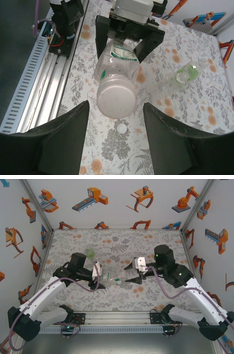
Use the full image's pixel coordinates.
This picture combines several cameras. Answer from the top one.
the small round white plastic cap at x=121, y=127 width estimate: 3.4 centimeters
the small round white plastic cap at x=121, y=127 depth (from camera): 45.9 centimeters
